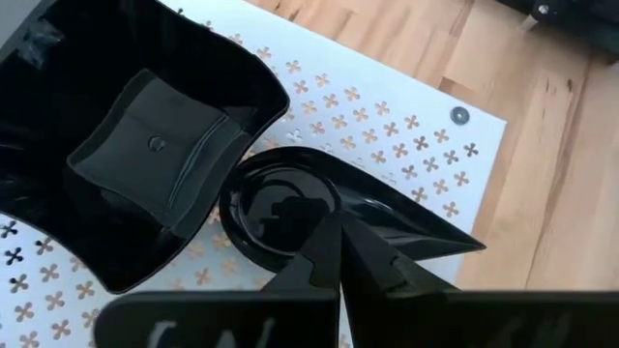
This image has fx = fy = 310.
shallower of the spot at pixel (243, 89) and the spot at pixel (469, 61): spot at pixel (243, 89)
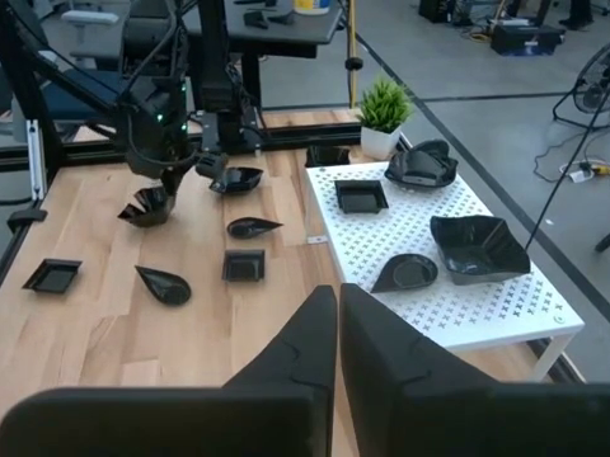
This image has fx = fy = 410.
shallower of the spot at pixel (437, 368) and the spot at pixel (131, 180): spot at pixel (437, 368)
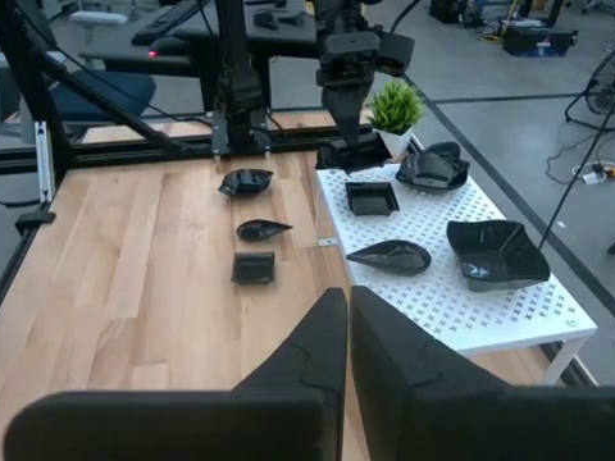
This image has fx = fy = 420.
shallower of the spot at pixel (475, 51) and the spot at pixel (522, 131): spot at pixel (522, 131)
